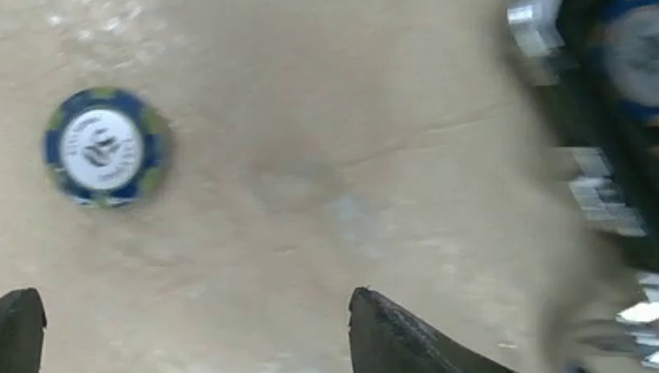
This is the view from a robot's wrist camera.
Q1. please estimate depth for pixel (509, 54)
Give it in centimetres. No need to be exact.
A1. 24 cm

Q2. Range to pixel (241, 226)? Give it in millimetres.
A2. 238 mm

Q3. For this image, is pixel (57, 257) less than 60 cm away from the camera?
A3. Yes

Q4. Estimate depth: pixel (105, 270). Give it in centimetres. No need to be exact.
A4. 24 cm

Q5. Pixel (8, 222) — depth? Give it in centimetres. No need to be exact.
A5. 23 cm

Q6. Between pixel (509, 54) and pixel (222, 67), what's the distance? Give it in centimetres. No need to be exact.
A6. 9 cm

